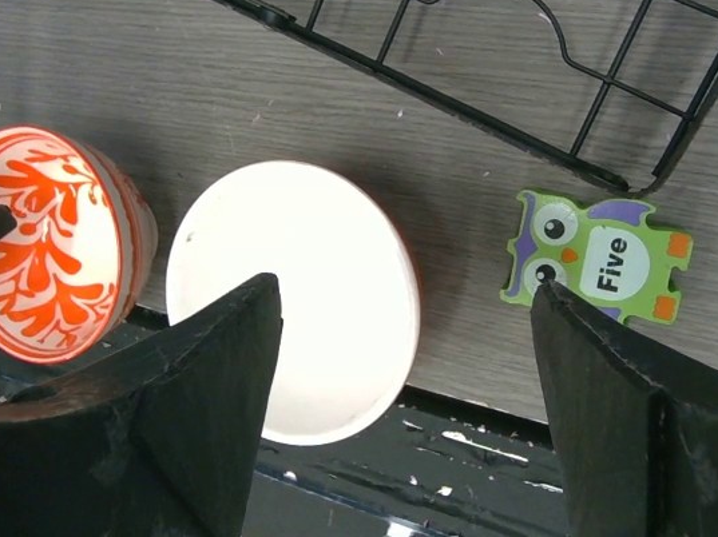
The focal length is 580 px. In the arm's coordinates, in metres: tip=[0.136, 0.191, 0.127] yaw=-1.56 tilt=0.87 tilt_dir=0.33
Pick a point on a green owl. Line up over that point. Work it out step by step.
Green owl: at (591, 249)
Spot straight below the gripper: (501, 249)
Gap right in the image ≈ 0.040 m
Gap up in the image ≈ 0.004 m
Image right, in the arm's axes = (cos(yaw), sin(yaw)) = (cos(-1.56), sin(-1.56)) = (0.011, -1.000)
Image up, in the arm's axes = (-sin(yaw), cos(yaw)) = (1.000, 0.011)
Move = gap right × image right + gap up × image up = 0.040 × (0.011, -1.000) + 0.004 × (1.000, 0.011) = (0.004, -0.040) m
Goal = tip + move = (0.136, 0.191) + (0.004, -0.040) = (0.140, 0.151) m
Length of the move = √(0.004² + (-0.040)²) = 0.040 m
Lined up before moving (within 0.02 m)? 0.040 ≥ 0.02, so no
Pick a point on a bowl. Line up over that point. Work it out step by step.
Bowl: at (47, 289)
Spot straight below the gripper: (501, 249)
Gap right in the image ≈ -0.245 m
Gap up in the image ≈ -0.026 m
Image right, in the arm's axes = (cos(yaw), sin(yaw)) = (cos(-1.56), sin(-1.56)) = (0.011, -1.000)
Image up, in the arm's axes = (-sin(yaw), cos(yaw)) = (1.000, 0.011)
Move = gap right × image right + gap up × image up = -0.245 × (0.011, -1.000) + (-0.026) × (1.000, 0.011) = (-0.029, 0.245) m
Goal = tip + move = (0.136, 0.191) + (-0.029, 0.245) = (0.107, 0.436) m
Length of the move = √((-0.029)² + 0.245²) = 0.247 m
Lined up before moving (within 0.02 m)? 0.247 ≥ 0.02, so no
